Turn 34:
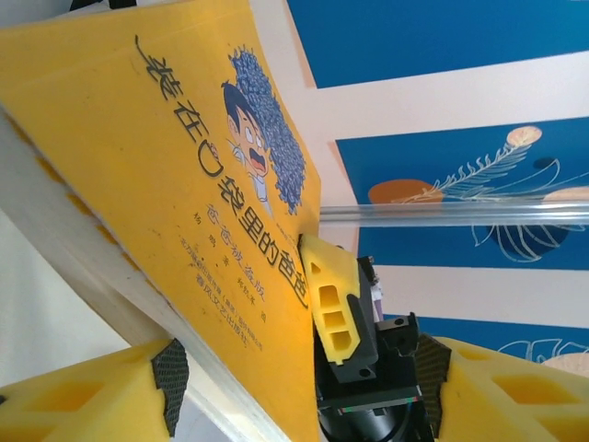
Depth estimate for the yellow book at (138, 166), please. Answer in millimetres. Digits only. 84
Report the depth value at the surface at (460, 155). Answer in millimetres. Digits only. 653
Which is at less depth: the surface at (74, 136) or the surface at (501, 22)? surface at (74, 136)
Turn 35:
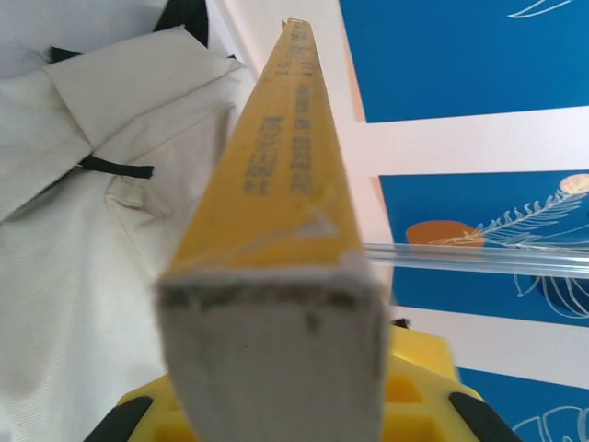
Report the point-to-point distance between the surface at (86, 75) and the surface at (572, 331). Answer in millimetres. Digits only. 850
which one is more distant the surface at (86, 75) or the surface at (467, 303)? surface at (467, 303)
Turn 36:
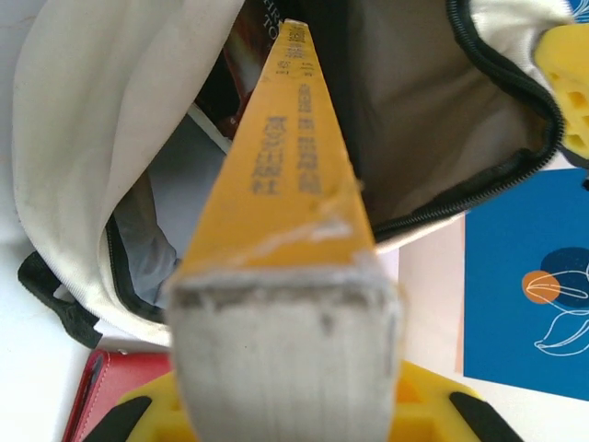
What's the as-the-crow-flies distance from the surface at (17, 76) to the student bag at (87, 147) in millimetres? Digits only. 48
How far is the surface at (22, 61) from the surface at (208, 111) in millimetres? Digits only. 125
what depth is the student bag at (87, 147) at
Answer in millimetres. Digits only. 212
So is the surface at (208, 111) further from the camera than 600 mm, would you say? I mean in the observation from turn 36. No.
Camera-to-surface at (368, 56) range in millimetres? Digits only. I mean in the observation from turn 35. 459
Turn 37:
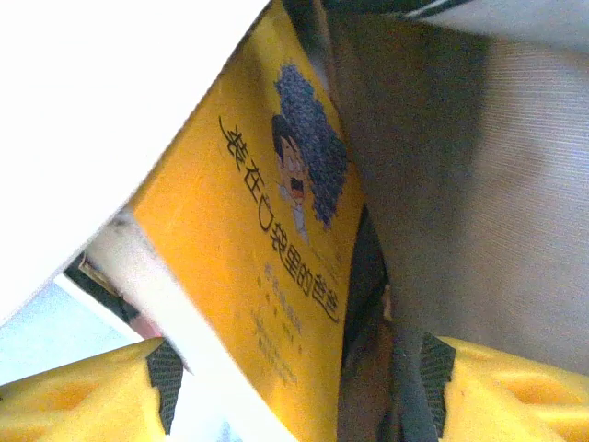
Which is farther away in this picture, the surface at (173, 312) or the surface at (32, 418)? surface at (173, 312)
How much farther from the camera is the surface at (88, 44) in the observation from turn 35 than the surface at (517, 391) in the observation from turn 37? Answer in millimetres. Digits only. 193
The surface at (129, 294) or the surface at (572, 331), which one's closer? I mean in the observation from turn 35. surface at (129, 294)
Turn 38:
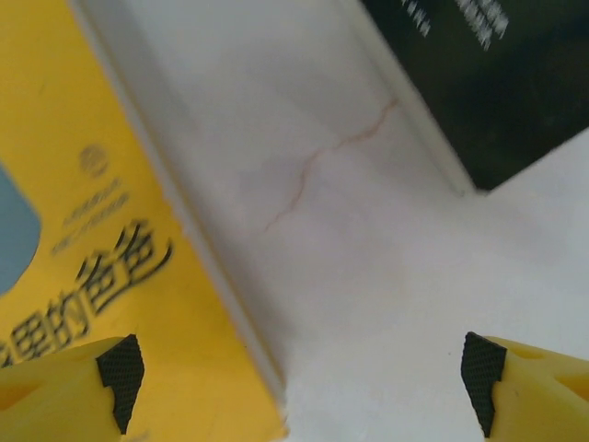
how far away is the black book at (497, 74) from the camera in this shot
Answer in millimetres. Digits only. 117
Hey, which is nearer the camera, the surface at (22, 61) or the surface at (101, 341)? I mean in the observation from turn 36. surface at (22, 61)
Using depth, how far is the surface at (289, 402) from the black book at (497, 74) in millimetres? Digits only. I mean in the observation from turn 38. 138
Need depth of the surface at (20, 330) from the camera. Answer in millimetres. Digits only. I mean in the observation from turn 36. 203
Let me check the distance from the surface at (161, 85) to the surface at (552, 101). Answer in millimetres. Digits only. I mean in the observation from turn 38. 131
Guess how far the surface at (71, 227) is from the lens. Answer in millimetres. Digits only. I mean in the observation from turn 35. 238
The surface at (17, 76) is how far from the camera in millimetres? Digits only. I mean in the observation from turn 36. 194
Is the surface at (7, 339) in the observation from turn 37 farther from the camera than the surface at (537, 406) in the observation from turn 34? Yes.
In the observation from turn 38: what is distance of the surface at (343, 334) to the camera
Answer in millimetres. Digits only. 136
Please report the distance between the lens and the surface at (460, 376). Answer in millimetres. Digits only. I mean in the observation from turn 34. 71
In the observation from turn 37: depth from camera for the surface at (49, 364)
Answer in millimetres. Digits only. 144
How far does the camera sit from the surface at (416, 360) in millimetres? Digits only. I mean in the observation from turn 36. 776
